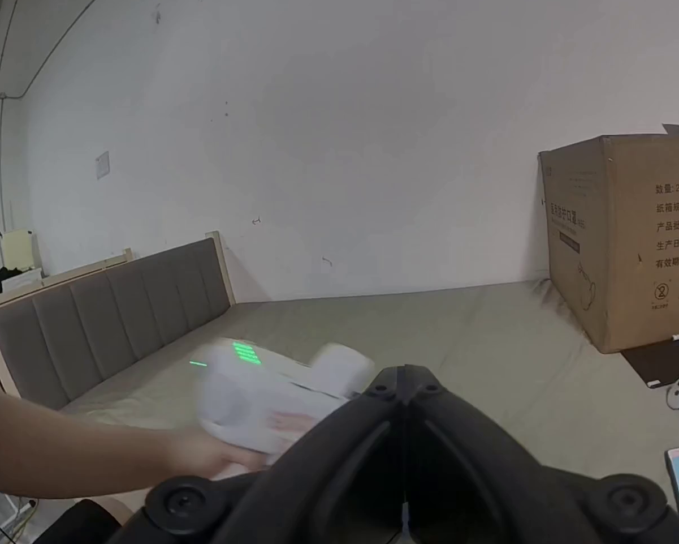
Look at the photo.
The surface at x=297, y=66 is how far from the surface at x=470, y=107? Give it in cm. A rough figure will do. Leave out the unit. 78
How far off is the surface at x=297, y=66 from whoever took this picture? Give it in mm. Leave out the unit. 1235
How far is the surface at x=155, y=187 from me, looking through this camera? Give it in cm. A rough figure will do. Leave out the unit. 173
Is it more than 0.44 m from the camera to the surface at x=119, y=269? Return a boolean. true
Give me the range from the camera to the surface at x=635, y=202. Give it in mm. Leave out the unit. 446
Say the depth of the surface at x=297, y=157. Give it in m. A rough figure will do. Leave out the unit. 1.35
